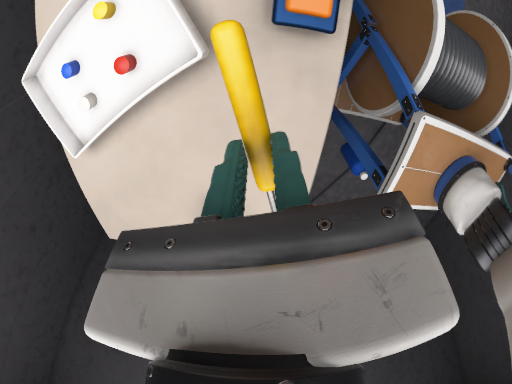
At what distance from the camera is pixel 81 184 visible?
0.456 m

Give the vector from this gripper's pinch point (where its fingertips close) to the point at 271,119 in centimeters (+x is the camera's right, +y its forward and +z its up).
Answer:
(2.5, 20.7, 9.5)

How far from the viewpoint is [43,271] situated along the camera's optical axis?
89.6cm

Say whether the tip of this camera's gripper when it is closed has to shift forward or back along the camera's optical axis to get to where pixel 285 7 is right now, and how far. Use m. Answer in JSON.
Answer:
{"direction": "forward", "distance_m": 0.049}

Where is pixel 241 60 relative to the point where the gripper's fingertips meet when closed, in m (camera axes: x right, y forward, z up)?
(-0.010, -0.044, 0.043)

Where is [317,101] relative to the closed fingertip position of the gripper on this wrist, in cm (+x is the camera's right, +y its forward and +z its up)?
(10.2, 18.2, 12.2)

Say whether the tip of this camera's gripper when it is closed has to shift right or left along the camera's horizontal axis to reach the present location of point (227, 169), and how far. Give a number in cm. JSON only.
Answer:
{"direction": "left", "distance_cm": 1.8}

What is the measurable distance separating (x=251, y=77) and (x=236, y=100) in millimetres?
17

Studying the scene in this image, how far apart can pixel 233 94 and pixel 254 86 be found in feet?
0.044

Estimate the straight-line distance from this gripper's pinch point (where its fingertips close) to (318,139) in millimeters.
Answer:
266

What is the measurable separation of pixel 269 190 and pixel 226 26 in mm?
121

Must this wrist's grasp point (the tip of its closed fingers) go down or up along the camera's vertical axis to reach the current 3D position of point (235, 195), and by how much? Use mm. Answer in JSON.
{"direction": "down", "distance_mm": 33}

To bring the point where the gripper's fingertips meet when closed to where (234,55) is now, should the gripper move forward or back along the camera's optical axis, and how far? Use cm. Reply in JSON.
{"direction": "back", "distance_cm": 4.7}

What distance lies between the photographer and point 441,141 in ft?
1.068

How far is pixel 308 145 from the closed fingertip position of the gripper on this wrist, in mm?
265

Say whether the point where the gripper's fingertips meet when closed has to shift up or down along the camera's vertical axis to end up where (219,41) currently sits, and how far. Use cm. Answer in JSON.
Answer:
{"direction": "up", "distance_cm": 5.2}

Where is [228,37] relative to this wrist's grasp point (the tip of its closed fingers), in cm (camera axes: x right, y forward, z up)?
(-1.7, -5.4, 5.3)

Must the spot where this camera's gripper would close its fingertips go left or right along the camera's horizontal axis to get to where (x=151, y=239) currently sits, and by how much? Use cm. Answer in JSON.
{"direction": "left", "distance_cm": 4.0}

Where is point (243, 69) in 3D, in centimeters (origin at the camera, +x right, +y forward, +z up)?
(-0.7, 10.9, 7.0)

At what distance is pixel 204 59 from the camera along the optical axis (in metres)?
0.286
